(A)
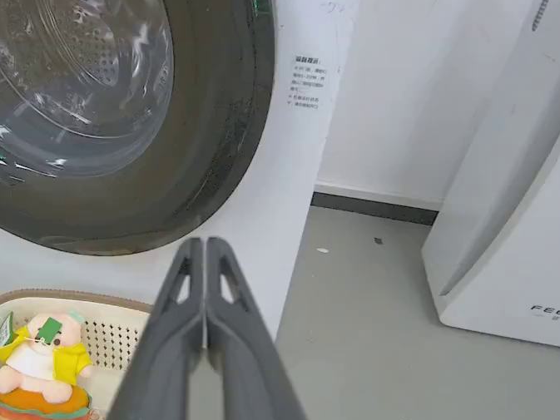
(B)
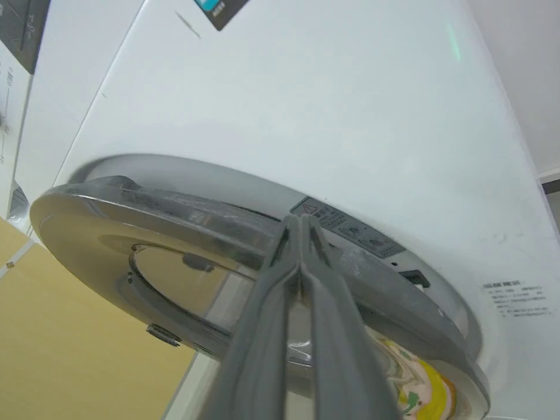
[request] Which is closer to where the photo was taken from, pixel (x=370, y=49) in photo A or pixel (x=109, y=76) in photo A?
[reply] pixel (x=109, y=76) in photo A
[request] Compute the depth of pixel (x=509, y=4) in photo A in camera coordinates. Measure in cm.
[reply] 80.5
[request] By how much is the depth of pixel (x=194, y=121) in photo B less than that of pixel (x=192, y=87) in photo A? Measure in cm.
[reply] 20.5
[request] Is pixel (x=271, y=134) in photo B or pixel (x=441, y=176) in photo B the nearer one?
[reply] pixel (x=441, y=176) in photo B
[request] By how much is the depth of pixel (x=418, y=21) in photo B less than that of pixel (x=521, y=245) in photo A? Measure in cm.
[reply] 57.8
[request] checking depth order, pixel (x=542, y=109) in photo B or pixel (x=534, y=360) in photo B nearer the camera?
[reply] pixel (x=534, y=360) in photo B
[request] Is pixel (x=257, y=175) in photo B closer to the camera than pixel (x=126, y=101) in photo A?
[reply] Yes
